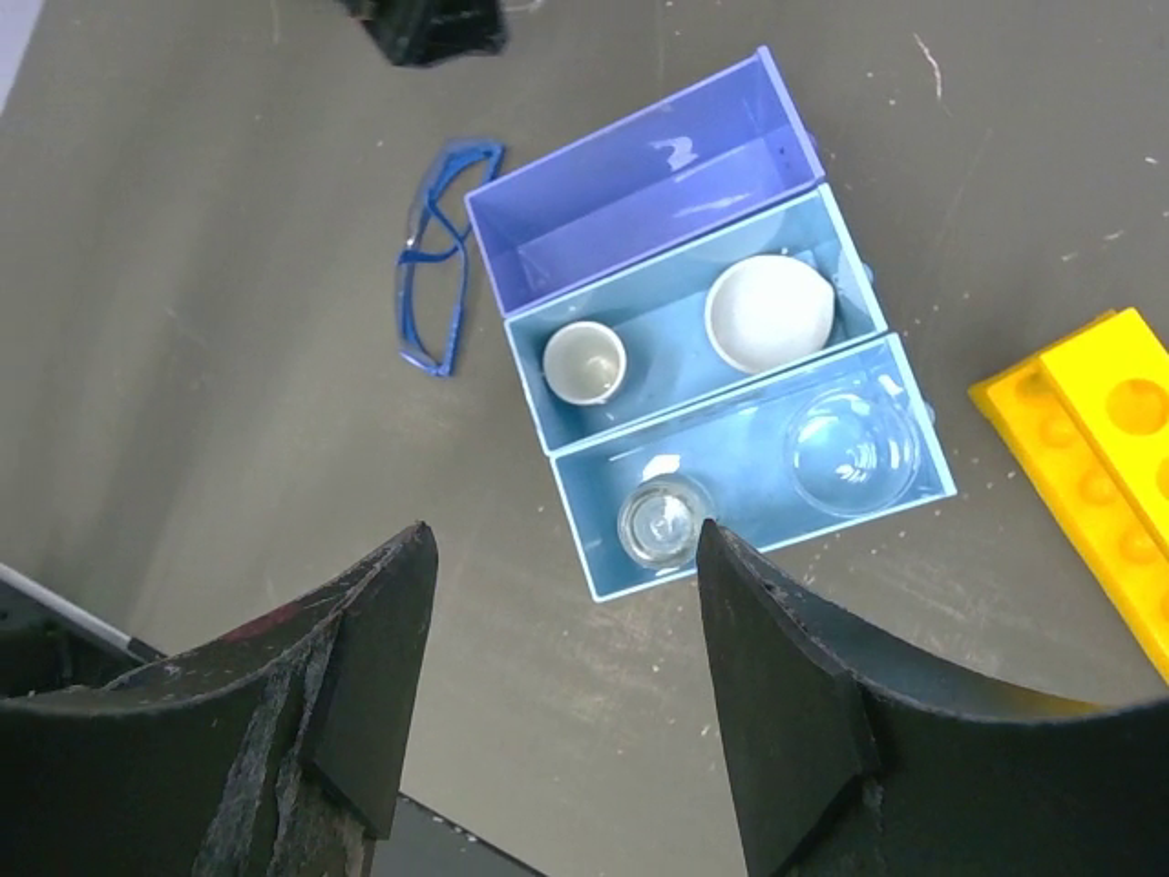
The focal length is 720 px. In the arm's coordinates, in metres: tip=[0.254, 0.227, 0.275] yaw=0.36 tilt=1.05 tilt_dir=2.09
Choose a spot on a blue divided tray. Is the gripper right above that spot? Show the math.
Blue divided tray: pixel (651, 302)
Spot straight below the gripper: (674, 551)
Gap right in the picture: about -0.020 m
Gap up in the picture: about 0.138 m
Picture right, in the arm's axes = (cos(yaw), sin(yaw)) = (cos(0.36), sin(0.36)) = (0.936, 0.352)
Picture up, in the arm's axes = (-sin(yaw), cos(yaw)) = (-0.352, 0.936)
Move = gap right * picture right + gap up * picture up = -0.020 * (0.936, 0.352) + 0.138 * (-0.352, 0.936) = (-0.067, 0.122) m
Goal = tip + move = (0.254, 0.227) + (-0.067, 0.122) = (0.187, 0.349) m
Distance to move = sqrt((-0.067)^2 + 0.122^2) = 0.139 m
Lined up (within 0.02 m)? 0.139 >= 0.02, so no
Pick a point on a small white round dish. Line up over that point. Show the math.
Small white round dish: pixel (587, 351)
Spot straight below the gripper: (674, 551)
Gap right in the picture: about -0.052 m
Gap up in the picture: about 0.106 m
Picture right, in the arm's axes = (cos(yaw), sin(yaw)) = (cos(0.36), sin(0.36)) = (0.936, 0.352)
Picture up, in the arm's axes = (-sin(yaw), cos(yaw)) = (-0.352, 0.936)
Move = gap right * picture right + gap up * picture up = -0.052 * (0.936, 0.352) + 0.106 * (-0.352, 0.936) = (-0.086, 0.081) m
Goal = tip + move = (0.254, 0.227) + (-0.086, 0.081) = (0.168, 0.308) m
Distance to move = sqrt((-0.086)^2 + 0.081^2) = 0.118 m
Lined up to begin with (within 0.02 m)? 0.118 >= 0.02, so no
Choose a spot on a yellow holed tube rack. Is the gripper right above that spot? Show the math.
Yellow holed tube rack: pixel (1082, 410)
Spot straight below the gripper: (674, 551)
Gap right in the picture: about 0.161 m
Gap up in the picture: about 0.055 m
Picture right, in the arm's axes = (cos(yaw), sin(yaw)) = (cos(0.36), sin(0.36)) = (0.936, 0.352)
Picture up, in the arm's axes = (-sin(yaw), cos(yaw)) = (-0.352, 0.936)
Move = gap right * picture right + gap up * picture up = 0.161 * (0.936, 0.352) + 0.055 * (-0.352, 0.936) = (0.131, 0.108) m
Goal = tip + move = (0.254, 0.227) + (0.131, 0.108) = (0.385, 0.335) m
Distance to move = sqrt(0.131^2 + 0.108^2) = 0.170 m
Lined up (within 0.02 m)? 0.170 >= 0.02, so no
